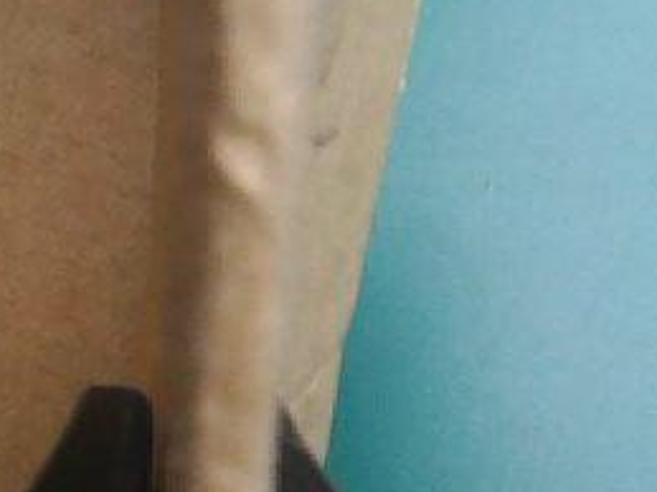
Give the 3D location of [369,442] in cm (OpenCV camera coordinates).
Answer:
(1.1, 5.6, 37.0)

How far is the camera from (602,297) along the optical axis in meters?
0.376

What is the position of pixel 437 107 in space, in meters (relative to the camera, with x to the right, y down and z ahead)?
(0.033, -0.043, 0.392)

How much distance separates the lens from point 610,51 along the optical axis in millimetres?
392

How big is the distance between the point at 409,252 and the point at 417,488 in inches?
2.67

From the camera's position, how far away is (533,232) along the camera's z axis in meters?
0.381

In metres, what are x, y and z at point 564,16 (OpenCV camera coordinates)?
(0.072, -0.071, 0.395)

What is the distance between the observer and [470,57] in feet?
1.294

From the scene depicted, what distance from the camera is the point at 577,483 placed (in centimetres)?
36.5

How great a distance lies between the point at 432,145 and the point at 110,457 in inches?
11.64

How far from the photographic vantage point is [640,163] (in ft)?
1.258

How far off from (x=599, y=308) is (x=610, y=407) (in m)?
0.028

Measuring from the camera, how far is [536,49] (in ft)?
1.293

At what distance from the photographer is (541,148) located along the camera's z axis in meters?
0.387

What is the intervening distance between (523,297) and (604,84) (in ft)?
0.230

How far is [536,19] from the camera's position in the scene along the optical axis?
396 mm
